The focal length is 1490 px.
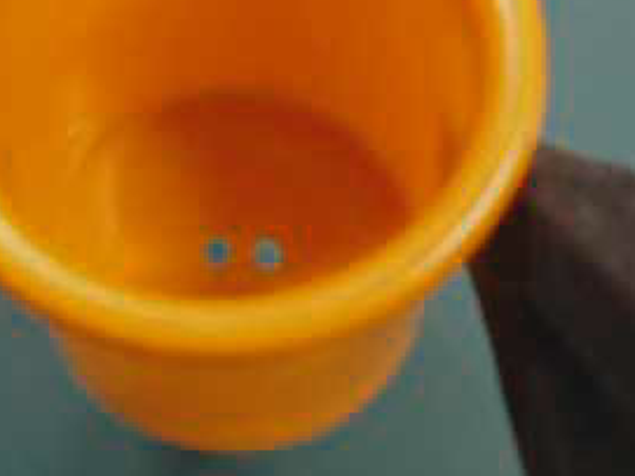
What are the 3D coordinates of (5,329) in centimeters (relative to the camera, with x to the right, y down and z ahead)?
(-4.2, 1.2, 20.2)

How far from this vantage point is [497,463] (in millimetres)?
202

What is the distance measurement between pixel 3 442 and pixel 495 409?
0.07 metres

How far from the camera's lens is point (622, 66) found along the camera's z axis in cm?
22.1

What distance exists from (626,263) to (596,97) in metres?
0.11

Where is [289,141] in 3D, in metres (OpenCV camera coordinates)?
(-0.003, -0.011, 0.166)

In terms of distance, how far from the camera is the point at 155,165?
0.16 metres

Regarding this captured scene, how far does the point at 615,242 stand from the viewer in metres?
0.12

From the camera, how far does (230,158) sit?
166mm

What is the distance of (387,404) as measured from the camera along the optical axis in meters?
0.20

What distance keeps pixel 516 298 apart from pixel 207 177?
0.130 ft

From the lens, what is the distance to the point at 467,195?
0.390ft

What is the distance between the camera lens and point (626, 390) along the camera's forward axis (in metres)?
0.11

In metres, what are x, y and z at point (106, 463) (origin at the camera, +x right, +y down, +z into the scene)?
(-0.028, 0.029, 0.197)

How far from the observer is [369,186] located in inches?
6.44
